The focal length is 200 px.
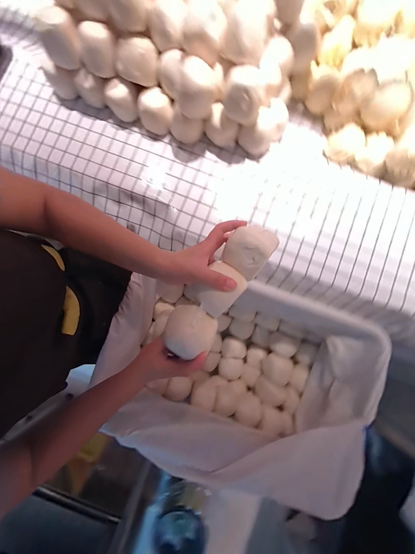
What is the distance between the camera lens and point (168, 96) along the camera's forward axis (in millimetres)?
511

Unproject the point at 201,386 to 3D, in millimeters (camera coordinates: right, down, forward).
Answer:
(-18, 331, 607)

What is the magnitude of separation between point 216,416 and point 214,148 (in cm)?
73.1

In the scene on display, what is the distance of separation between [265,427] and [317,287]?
16.78 inches

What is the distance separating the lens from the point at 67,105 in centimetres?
57.4

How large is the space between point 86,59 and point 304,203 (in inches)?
25.45

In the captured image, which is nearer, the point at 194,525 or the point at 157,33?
the point at 157,33

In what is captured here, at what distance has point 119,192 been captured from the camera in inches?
21.61

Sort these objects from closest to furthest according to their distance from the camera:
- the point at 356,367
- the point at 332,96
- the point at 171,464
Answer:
1. the point at 171,464
2. the point at 356,367
3. the point at 332,96

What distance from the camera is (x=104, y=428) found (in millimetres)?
427

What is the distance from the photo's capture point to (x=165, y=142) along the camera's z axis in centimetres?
55.5

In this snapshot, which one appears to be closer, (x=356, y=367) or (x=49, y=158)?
(x=356, y=367)

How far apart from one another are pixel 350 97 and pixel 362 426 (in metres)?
0.782

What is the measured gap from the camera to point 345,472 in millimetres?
426

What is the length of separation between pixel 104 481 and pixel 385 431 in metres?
1.520

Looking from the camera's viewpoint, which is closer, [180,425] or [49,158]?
[180,425]

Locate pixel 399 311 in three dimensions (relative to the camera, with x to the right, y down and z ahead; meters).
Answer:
(0.482, 0.086, 0.503)

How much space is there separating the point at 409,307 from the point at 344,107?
0.547 meters

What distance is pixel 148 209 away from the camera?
1.814ft

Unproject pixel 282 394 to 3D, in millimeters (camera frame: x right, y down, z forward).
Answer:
(224, 349, 597)

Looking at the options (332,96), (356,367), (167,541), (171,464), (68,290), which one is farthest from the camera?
(167,541)

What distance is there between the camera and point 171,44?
442mm

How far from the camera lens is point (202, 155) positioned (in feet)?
1.791
